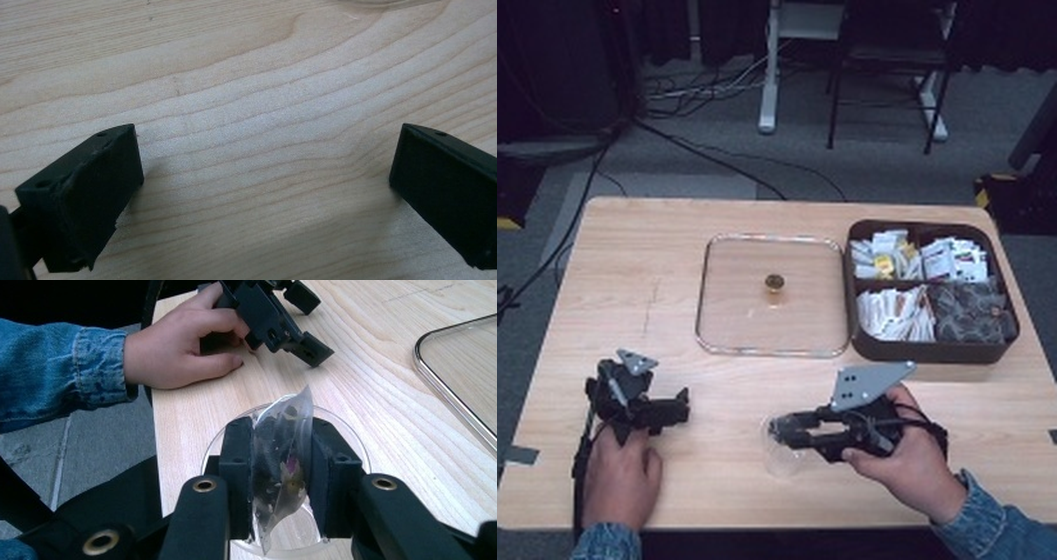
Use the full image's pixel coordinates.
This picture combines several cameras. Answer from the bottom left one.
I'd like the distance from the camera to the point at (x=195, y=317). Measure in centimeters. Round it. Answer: approximately 26cm
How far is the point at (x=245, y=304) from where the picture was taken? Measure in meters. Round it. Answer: approximately 0.24m
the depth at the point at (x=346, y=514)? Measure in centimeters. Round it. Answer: approximately 8cm
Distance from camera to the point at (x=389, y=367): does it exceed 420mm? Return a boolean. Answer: false
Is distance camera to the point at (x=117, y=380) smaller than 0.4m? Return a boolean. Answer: true
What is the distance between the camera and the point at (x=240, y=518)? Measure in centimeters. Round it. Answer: approximately 8cm
